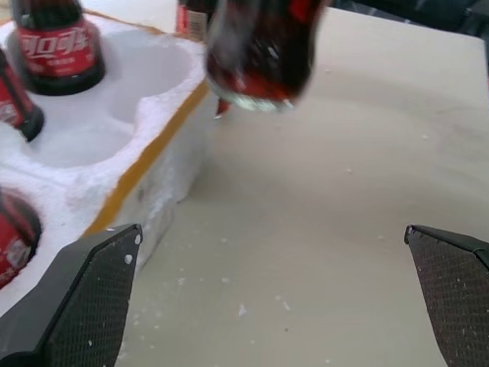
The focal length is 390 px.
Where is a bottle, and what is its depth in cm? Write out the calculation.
Pixel: (53, 45)
Edge pixels: (15, 32), (98, 32)
Size in the image = 98 - 15 = 83 px
Real size ≈ 5.6 cm
Depth = focal length · real size / size in the image = 390 · 5.6 / 83 = 26.3 cm
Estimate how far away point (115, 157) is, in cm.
21.7
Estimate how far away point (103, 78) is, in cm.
29.8
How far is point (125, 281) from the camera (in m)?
0.091
